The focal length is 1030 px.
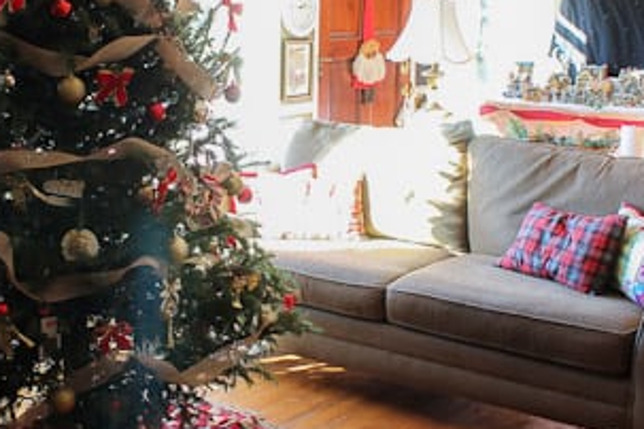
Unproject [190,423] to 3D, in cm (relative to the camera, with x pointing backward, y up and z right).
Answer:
(-312, -64, -40)

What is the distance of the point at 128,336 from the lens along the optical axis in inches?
105

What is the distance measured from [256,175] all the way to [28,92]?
4.93ft

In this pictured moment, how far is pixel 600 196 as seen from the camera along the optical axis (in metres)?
3.60

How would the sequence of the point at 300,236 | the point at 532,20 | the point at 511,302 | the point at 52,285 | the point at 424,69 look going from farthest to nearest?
1. the point at 532,20
2. the point at 424,69
3. the point at 300,236
4. the point at 511,302
5. the point at 52,285

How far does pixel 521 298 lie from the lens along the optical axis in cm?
327

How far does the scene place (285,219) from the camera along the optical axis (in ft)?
12.9

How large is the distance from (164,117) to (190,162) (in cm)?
16

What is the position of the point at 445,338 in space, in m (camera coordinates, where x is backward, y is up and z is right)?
(-3.39, -0.40, 0.39)

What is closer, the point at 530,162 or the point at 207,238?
the point at 207,238

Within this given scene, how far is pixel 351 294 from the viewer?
356 centimetres

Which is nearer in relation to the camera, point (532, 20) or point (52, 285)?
point (52, 285)

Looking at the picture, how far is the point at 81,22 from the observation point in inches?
98.9

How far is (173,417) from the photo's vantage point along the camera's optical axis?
314 centimetres

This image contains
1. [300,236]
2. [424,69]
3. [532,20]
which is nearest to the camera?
[300,236]

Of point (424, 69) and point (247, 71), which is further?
point (424, 69)

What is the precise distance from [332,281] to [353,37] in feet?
7.90

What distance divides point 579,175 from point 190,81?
1602mm

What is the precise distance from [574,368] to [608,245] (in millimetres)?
443

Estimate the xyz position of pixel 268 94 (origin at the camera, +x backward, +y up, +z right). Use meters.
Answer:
(-5.07, 0.59, -0.26)

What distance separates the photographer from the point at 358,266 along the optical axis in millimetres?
3627

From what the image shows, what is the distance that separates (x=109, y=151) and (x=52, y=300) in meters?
0.40

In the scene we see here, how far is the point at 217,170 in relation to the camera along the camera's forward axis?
9.25 feet
